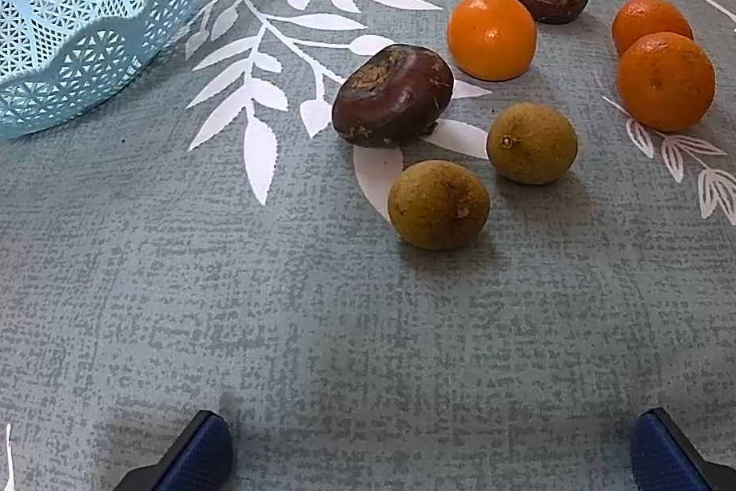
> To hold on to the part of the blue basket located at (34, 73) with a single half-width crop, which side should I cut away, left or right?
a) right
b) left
a
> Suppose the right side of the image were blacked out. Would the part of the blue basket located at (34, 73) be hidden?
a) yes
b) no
b
